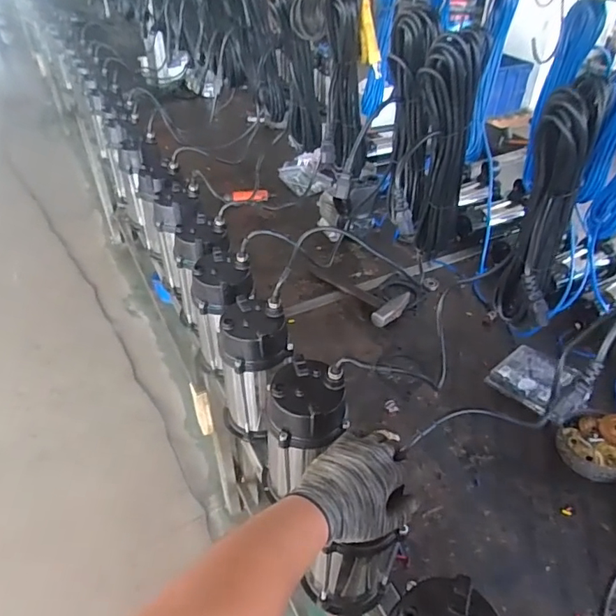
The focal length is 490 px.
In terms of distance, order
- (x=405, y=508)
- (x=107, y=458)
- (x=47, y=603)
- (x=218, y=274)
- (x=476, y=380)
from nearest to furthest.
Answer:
(x=405, y=508)
(x=218, y=274)
(x=476, y=380)
(x=47, y=603)
(x=107, y=458)

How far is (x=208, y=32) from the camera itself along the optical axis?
1.402 meters

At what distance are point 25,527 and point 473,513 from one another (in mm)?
1475

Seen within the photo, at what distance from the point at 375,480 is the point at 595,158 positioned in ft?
2.568

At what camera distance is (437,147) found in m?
0.737

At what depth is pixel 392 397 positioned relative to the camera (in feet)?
3.445

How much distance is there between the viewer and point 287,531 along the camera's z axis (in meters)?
0.482

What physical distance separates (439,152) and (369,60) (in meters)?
0.279

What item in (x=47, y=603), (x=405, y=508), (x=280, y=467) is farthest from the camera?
(x=47, y=603)

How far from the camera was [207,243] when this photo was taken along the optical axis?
1.032 m

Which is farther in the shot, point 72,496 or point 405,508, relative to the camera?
point 72,496

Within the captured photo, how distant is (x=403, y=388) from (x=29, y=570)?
4.514 feet

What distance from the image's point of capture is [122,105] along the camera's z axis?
5.245 ft

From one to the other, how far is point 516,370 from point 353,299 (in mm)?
423

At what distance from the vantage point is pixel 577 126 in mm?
526

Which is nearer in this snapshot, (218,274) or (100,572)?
(218,274)

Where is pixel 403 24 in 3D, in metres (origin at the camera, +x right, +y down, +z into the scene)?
(0.135, -0.402, 0.702)

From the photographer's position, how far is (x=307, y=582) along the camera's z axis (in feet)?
2.424

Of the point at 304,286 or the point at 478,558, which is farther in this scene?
the point at 304,286

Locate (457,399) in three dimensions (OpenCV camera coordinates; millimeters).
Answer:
(312, 192, 1029)

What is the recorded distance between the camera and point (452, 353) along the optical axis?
3.758ft

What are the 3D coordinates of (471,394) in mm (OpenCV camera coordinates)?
(364, 194, 1102)

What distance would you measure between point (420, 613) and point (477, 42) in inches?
26.63
